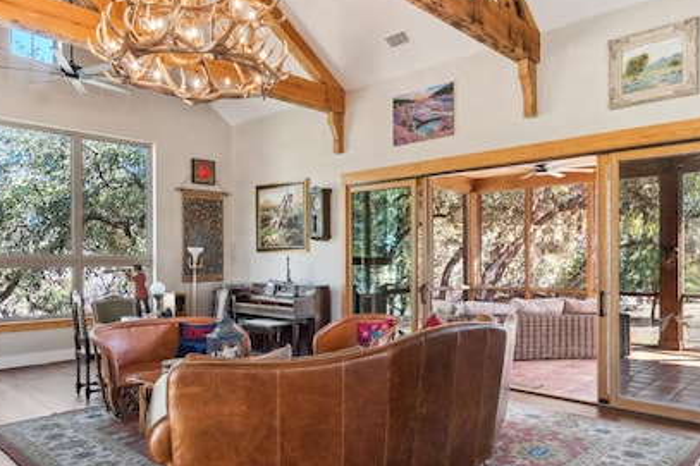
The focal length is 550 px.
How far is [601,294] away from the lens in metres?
4.77

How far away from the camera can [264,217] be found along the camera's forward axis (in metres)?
8.35

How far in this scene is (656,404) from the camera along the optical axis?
4.41 meters

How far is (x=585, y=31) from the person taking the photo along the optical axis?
487 cm

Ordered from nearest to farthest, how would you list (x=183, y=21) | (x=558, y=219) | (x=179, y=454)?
(x=179, y=454)
(x=183, y=21)
(x=558, y=219)

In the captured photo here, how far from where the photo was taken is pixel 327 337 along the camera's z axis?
4.45m

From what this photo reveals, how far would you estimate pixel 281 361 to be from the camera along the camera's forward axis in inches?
91.0

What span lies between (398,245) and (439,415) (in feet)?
12.9

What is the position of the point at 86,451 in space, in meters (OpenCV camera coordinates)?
(-1.77, 1.47, 3.86)

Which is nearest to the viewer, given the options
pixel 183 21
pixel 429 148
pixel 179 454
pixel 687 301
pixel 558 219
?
pixel 179 454

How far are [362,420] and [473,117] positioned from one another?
4089mm

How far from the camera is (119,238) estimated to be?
25.7 ft

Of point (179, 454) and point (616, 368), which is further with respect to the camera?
point (616, 368)

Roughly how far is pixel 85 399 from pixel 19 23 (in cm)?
329

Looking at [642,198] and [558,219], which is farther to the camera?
[558,219]

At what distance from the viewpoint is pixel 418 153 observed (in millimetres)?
6316

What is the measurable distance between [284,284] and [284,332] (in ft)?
2.15

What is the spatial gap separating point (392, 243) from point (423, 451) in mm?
4066

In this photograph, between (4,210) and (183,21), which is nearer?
(183,21)

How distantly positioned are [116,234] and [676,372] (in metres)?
6.92

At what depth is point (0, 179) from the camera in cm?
692

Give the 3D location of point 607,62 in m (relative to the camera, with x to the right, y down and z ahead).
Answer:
(2.28, -1.50, 4.72)

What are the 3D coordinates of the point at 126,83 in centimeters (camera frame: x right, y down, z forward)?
(-156, -105, 399)
